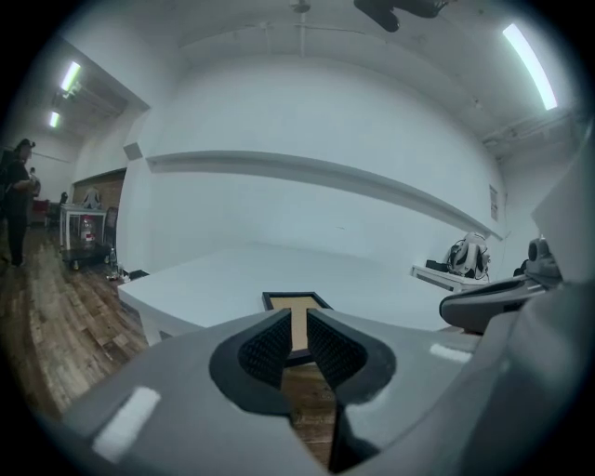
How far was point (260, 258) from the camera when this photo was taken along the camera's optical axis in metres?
0.583

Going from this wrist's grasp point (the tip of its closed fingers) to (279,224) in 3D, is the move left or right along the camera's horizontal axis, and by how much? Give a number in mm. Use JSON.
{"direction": "left", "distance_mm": 165}

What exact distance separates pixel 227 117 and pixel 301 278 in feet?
4.701

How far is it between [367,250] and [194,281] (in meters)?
1.203

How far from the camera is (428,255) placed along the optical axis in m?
1.147

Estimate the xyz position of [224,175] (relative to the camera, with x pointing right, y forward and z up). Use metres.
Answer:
(-0.652, 1.086, 0.560)

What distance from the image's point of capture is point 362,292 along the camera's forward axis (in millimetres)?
377

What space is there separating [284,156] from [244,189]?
422mm

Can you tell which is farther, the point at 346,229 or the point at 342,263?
the point at 346,229

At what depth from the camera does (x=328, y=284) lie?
0.402m

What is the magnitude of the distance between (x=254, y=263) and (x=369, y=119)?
1451 millimetres

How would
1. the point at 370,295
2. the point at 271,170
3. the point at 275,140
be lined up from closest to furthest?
the point at 370,295 < the point at 275,140 < the point at 271,170

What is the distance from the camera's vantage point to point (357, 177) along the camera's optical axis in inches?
42.75

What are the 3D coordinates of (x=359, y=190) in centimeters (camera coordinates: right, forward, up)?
(51.5, 110.8, 41.7)

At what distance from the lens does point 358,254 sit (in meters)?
1.140

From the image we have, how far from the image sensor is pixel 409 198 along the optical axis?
1107 mm

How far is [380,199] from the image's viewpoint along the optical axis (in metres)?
1.112

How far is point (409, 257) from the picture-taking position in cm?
114.7

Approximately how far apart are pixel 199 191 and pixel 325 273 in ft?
4.256

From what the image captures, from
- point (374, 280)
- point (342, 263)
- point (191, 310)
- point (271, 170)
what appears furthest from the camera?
point (271, 170)

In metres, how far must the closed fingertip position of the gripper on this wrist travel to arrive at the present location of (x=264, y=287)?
0.236

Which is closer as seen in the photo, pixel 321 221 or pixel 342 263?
pixel 342 263

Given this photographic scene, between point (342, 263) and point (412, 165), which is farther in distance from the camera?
point (412, 165)

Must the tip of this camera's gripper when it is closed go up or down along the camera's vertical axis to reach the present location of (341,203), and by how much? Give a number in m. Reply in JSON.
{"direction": "up", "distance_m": 0.350}

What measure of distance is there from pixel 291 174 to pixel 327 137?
0.417m

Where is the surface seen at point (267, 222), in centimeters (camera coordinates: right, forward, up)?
(-25.6, 111.4, 13.2)

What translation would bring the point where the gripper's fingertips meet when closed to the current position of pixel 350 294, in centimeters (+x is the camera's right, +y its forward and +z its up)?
(13.4, 24.7, -9.8)
